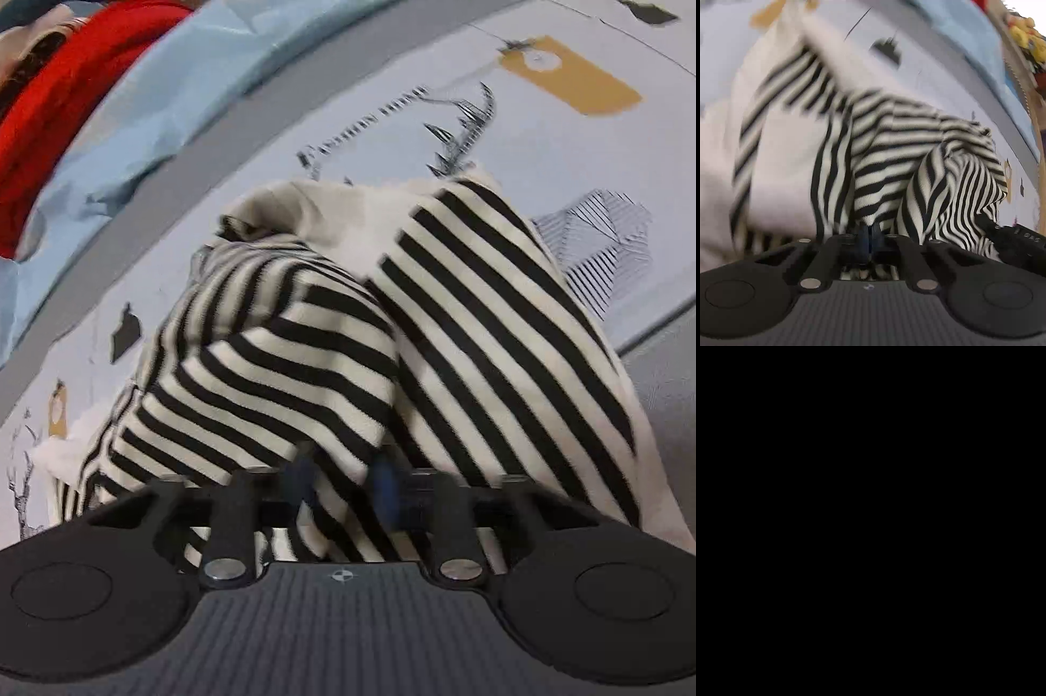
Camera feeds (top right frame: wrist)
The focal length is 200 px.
**How far away from the viewer does the spot at (943, 63) sit? Tell me briefly.**
359 mm.

**does the camera sit more than 70 mm from the spot at (788, 43)
Answer yes or no.**
yes

**Quick one: depth of the spot at (846, 114)? Tell me briefly.**
Somewhere near 192 mm.

**How far away from the viewer does the spot at (783, 197) sit? Tell me briefly.**
That's 144 mm.

**Find the difference in distance from the camera, the spot at (870, 56) versus the spot at (841, 296). Tell me briefly.**
That's about 189 mm.

**What is the distance between the spot at (783, 197) and the spot at (870, 56), measured point to point? Tell me briefly.**
I get 218 mm.

**does the spot at (976, 64) sit further than 1000 mm away from the lens
Answer yes or no.**
no

